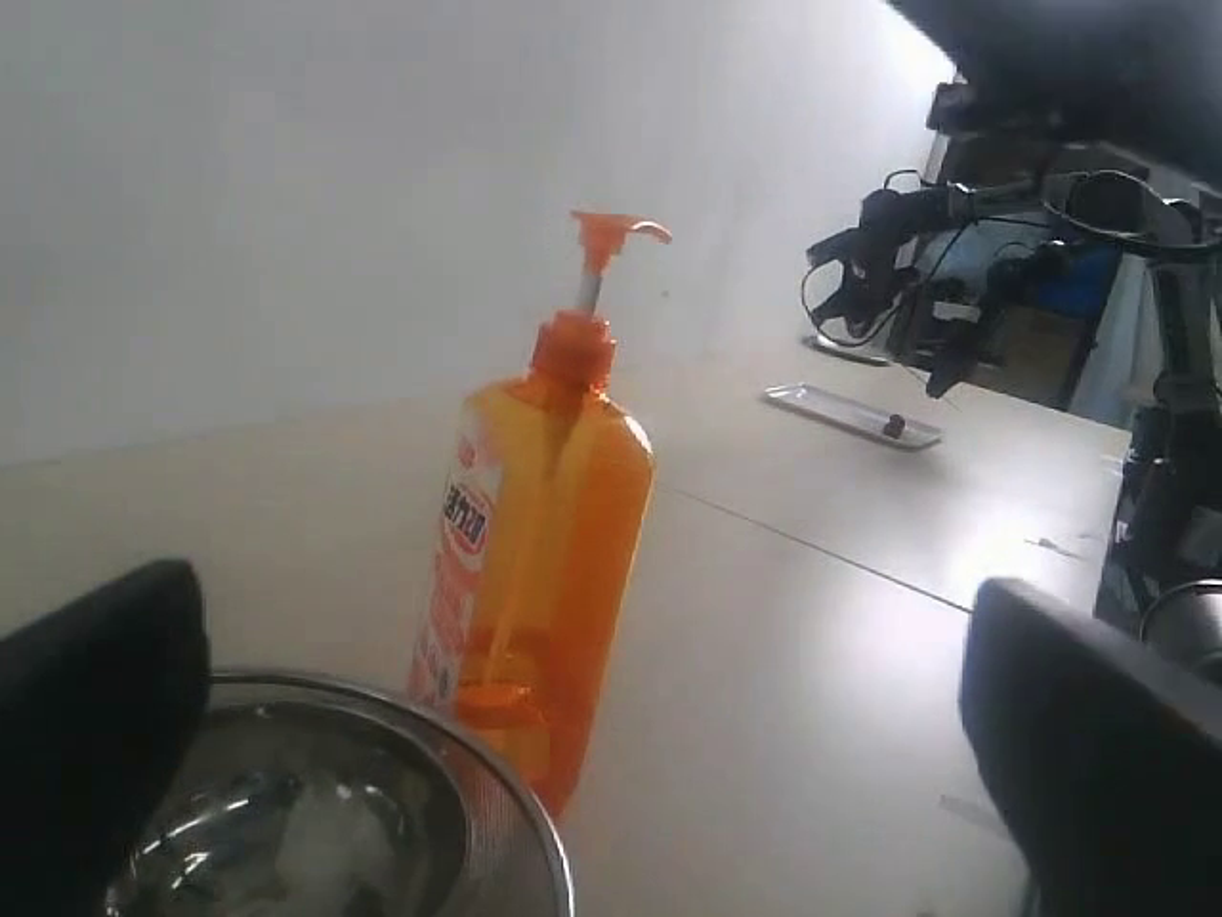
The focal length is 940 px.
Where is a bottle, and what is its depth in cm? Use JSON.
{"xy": [548, 482], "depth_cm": 35.5}
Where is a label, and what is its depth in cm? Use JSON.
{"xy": [472, 486], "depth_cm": 37.0}
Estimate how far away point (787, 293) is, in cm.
171.9
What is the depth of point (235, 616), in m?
0.563
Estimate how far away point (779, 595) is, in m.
0.734
